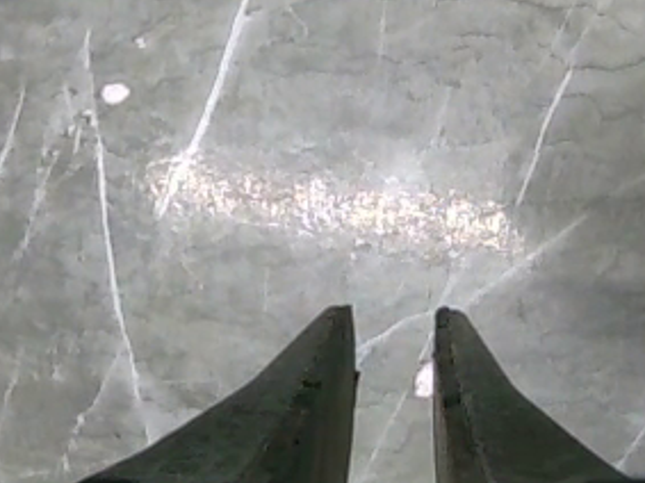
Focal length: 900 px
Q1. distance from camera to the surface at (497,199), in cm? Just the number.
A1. 19.6

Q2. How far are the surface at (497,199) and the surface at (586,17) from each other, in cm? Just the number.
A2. 4.4

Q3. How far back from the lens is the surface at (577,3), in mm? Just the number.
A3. 178

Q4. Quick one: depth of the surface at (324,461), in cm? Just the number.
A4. 10.6

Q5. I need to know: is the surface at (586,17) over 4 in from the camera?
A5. Yes.

